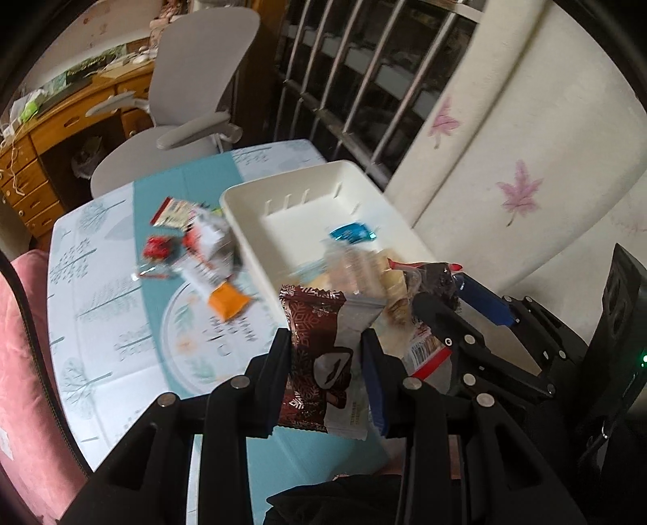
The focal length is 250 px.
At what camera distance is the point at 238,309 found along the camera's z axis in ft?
1.072

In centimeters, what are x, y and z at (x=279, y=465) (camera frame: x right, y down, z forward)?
(-5.7, 25.2, 25.3)

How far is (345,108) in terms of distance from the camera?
0.490m

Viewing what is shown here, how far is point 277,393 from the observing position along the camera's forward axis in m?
0.076

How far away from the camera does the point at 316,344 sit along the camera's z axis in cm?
10.4

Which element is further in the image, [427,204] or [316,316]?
[427,204]

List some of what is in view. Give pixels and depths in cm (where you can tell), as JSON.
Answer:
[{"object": "window grille", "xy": [364, 81]}, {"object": "pink cushion", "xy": [24, 364]}, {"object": "white bin", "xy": [243, 202], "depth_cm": 36.7}, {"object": "grey office chair", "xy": [194, 89], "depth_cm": 56.5}, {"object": "blue packet", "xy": [351, 233], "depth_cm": 42.7}, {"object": "white curtain", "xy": [526, 141]}]

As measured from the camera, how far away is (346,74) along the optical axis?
440 millimetres

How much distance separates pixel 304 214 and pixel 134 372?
0.387 meters

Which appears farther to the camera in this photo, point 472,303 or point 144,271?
point 144,271

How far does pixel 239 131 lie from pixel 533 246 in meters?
0.813

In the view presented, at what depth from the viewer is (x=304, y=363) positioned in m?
0.103

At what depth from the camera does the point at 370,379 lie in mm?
86

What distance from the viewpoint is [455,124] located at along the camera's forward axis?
0.213 meters

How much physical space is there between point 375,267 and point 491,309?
0.221 meters

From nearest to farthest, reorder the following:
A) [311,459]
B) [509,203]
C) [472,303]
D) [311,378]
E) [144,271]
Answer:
1. [311,378]
2. [472,303]
3. [509,203]
4. [311,459]
5. [144,271]

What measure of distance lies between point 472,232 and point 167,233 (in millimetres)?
473

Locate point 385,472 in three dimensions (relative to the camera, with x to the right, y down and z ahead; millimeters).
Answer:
(93, 292, 272)
